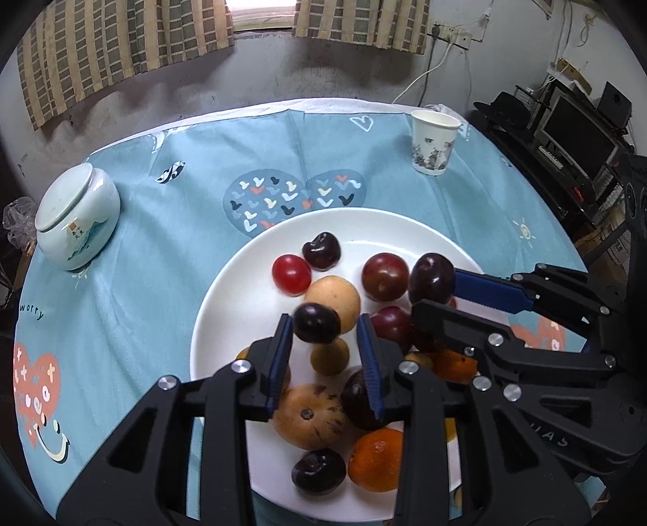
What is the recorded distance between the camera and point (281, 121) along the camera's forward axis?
35.5 cm

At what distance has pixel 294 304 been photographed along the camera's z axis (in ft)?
0.65

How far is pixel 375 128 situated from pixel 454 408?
412 millimetres

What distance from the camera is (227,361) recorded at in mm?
158

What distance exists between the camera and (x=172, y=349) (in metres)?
0.17

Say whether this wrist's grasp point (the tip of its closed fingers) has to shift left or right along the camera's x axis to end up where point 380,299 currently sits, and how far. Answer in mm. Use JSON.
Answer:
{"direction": "right", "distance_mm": 45}

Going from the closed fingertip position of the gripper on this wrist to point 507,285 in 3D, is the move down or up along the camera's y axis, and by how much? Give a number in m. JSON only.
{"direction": "up", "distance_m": 0.019}

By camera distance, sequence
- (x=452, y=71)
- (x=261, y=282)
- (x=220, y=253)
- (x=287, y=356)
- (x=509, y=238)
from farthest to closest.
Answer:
(x=452, y=71) → (x=509, y=238) → (x=220, y=253) → (x=261, y=282) → (x=287, y=356)

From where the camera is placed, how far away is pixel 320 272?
21.4 centimetres

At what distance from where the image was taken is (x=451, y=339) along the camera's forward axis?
96mm

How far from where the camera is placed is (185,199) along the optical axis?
25.8 cm

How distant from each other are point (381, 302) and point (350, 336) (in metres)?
0.04

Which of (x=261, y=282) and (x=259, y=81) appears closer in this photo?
(x=261, y=282)

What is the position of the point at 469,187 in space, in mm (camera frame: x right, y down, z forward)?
(215, -103, 313)

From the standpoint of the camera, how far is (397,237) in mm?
227

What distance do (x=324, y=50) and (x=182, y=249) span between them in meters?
0.85

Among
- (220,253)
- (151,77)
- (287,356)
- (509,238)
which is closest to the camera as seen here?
(287,356)

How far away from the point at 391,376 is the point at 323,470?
9.4 cm

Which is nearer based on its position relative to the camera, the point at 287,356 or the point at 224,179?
the point at 287,356

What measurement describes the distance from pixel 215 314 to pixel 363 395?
4.55 inches

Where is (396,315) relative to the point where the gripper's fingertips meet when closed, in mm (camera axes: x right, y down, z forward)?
(50, 5, 30)

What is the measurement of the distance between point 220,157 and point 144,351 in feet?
0.86

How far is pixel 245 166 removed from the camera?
0.30m

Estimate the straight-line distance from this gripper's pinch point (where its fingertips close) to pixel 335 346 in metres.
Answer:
0.04

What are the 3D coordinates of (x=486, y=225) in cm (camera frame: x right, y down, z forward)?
(21.4, -4.1, 27.4)

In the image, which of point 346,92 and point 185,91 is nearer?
point 185,91

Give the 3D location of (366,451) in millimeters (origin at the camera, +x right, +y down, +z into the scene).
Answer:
(24, 111, 109)
